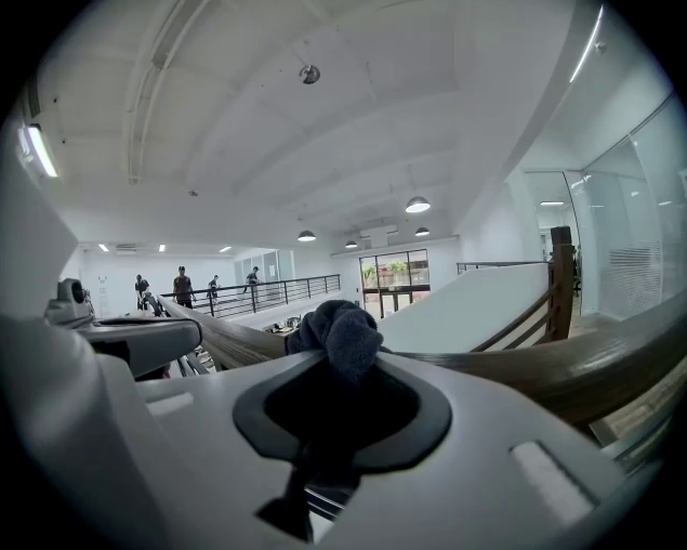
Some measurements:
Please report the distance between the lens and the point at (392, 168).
~339 centimeters
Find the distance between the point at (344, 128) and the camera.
~230 centimeters
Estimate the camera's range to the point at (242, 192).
~369 centimeters
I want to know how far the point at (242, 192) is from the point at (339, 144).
~278 centimeters
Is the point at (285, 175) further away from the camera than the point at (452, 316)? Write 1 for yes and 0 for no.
1
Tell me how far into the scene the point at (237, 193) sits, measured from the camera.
~367 centimeters
